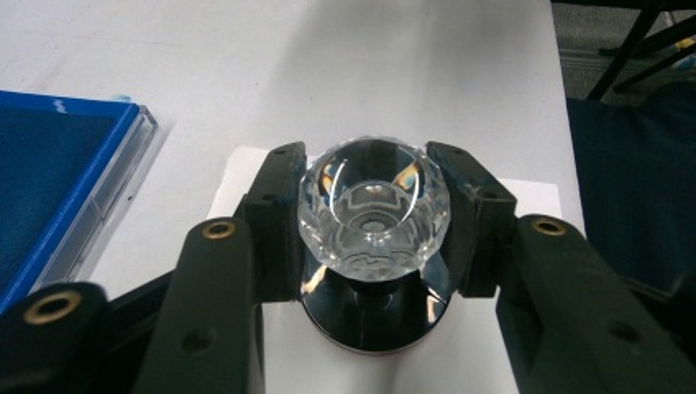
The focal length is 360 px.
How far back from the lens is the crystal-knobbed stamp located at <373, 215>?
8.5 cm

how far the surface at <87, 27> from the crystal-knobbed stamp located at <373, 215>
24.7 cm

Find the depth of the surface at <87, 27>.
22.4 cm

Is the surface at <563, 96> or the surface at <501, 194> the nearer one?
The surface at <501, 194>

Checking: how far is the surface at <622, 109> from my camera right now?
26.5 cm

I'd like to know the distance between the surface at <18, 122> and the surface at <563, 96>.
26.3 cm

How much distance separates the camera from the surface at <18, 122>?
16.5 cm

